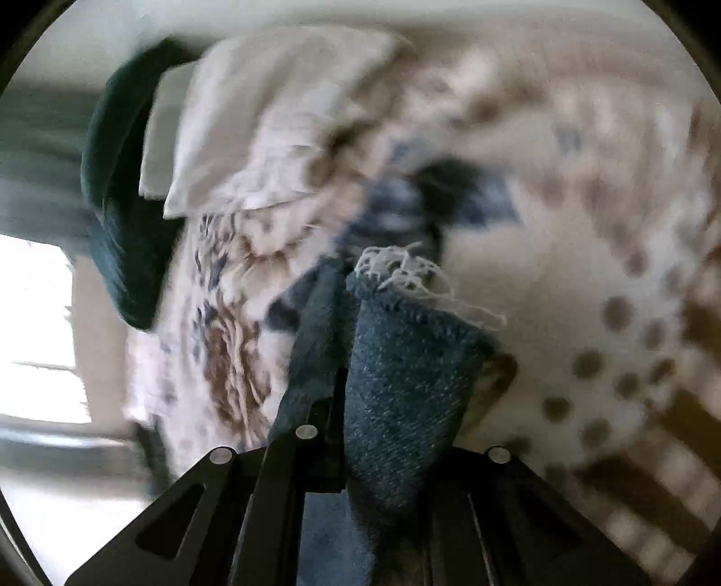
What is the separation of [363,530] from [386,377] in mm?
48

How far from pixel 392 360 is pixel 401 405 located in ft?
0.04

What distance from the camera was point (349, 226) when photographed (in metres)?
0.13

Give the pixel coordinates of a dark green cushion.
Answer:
[121, 216]

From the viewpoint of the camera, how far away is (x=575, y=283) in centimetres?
6.7

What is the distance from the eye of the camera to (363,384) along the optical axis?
7.1 centimetres

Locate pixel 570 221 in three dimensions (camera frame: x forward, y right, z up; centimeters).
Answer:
(6.7, 6.8, 2.7)

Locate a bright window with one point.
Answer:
(35, 328)

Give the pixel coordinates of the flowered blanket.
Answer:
(225,342)

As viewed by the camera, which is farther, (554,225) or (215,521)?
(554,225)

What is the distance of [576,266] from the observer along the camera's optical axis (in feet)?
0.22

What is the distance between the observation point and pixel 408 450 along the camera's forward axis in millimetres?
62

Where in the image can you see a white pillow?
[270,126]

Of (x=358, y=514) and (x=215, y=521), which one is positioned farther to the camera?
(x=358, y=514)

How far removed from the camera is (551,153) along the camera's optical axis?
7.0 cm

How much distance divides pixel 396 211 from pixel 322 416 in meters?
0.09

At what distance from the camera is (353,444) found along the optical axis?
69 millimetres

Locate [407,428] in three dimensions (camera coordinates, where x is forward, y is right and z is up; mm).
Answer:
(64, 12, -30)

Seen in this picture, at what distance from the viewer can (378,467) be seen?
0.06m

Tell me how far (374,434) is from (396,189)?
98 mm

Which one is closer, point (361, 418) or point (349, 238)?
point (361, 418)

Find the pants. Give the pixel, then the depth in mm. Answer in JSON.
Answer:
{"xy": [400, 387], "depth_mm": 65}
